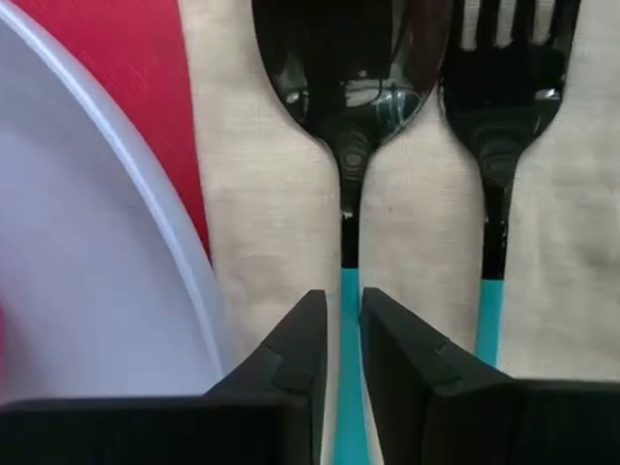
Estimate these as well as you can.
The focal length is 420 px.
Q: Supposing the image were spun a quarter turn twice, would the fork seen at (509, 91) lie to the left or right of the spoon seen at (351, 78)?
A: Left
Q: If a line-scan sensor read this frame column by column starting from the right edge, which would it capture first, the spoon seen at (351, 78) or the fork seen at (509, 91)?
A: The fork
